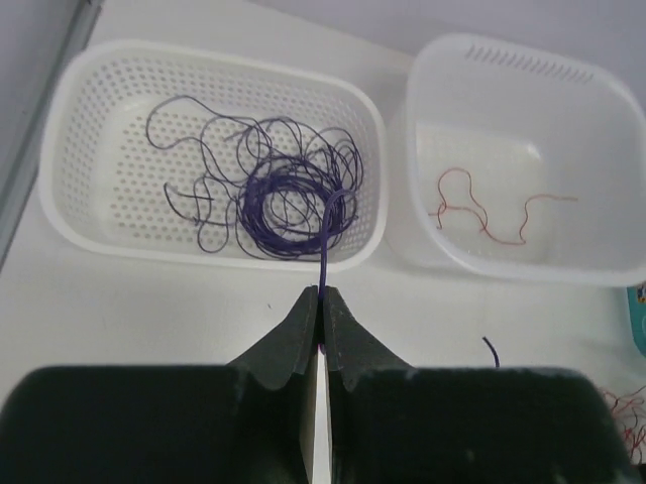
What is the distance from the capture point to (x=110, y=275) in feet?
1.48

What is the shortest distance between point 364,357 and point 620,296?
28.22 inches

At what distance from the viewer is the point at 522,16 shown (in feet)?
1.72

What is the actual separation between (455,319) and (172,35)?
1.796ft

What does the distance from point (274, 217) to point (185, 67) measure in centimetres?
20.3

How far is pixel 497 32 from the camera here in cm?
55.6

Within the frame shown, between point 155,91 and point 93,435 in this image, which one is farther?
point 155,91

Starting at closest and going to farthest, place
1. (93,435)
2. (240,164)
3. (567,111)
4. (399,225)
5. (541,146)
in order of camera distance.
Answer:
(93,435) < (399,225) < (240,164) < (567,111) < (541,146)

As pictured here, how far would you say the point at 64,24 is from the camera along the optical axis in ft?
1.75

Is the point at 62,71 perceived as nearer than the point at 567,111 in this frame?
Yes

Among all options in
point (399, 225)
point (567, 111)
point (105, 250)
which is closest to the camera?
point (105, 250)

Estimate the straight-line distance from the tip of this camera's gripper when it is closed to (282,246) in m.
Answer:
0.34

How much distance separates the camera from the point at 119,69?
1.451ft

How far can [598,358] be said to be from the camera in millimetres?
590

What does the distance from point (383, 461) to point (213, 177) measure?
49.5 centimetres

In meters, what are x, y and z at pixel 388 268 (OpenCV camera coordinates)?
(0.085, 0.028, 0.536)

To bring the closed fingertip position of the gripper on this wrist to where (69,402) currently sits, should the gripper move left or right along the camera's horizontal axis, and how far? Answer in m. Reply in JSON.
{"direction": "left", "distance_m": 0.019}

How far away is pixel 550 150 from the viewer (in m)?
0.62

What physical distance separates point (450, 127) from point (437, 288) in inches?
9.79

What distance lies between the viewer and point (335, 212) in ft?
1.72

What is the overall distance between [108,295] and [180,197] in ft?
0.46

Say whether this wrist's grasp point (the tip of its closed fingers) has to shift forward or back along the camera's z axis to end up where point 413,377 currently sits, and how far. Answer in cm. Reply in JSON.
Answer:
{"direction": "back", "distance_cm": 11.7}

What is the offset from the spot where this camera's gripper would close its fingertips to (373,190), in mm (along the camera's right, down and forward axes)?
(60, -87, 325)

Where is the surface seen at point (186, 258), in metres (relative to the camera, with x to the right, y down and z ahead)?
(-0.138, 0.010, 0.391)

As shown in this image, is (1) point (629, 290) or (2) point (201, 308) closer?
(2) point (201, 308)

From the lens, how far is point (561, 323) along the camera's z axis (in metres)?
0.59

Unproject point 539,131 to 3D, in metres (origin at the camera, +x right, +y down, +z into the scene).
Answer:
(0.329, -0.180, 0.604)
